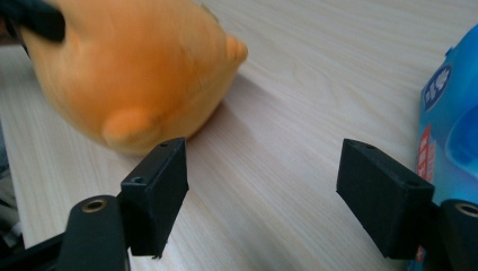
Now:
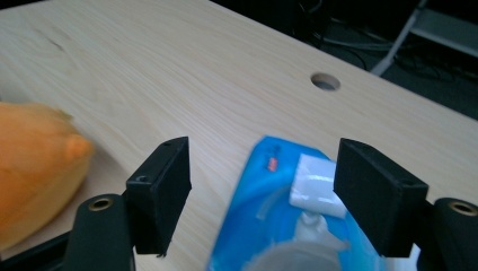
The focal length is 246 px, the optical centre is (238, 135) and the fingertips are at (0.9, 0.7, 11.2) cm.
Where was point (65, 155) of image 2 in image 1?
[227, 52]
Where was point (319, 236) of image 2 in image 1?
out of view
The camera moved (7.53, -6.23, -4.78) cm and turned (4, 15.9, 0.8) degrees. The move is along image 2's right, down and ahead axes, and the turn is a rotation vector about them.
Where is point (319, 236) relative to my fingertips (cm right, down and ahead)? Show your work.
In image 1: out of view, so can't triangulate
Depth by eye: about 15.8 cm
Right of the camera = (x - centre x) * depth / focal length = (319 - 238) * 15.8 / 246 = 5.2 cm
Down from the camera = (y - centre y) * depth / focal length = (236 - 135) * 15.8 / 246 = 6.5 cm
From the fingertips = (right, down, depth) - fingertips = (5.2, 6.5, 15.8) - (0.9, 0.7, 11.2) = (4.3, 5.8, 4.6) cm
Is that point where the fingertips would close? no
